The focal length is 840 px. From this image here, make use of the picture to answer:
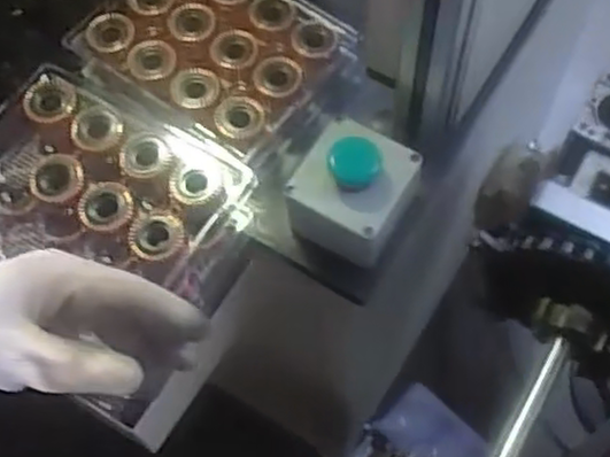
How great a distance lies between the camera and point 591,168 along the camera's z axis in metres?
0.653

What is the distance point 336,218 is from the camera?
1.970ft

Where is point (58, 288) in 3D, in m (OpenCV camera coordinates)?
(-0.124, 0.030, 0.432)

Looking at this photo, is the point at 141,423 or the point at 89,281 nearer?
the point at 89,281

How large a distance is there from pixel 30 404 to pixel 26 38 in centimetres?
64.3

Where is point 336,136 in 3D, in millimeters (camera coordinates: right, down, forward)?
(23, -69, 620)

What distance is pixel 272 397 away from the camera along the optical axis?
1.146 meters

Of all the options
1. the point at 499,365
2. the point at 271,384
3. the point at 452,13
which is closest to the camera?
the point at 452,13

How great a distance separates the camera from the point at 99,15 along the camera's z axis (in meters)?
0.683

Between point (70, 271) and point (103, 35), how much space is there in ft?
1.005

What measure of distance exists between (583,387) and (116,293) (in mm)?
966

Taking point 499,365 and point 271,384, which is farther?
point 499,365

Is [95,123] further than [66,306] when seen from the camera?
Yes

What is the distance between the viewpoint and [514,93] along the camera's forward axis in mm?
1107

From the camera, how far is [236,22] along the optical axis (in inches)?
26.94

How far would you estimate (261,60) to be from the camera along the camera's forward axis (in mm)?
671

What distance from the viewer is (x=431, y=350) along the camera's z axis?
4.631 feet

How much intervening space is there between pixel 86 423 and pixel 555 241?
81.5cm

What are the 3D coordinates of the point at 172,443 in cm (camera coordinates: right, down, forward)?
(-18.5, 30.3, 120.2)

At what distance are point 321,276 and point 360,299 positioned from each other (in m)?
0.035

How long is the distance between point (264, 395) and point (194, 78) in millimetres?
598

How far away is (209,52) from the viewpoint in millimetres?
667

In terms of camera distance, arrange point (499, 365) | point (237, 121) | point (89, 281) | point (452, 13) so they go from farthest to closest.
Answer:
point (499, 365), point (237, 121), point (452, 13), point (89, 281)
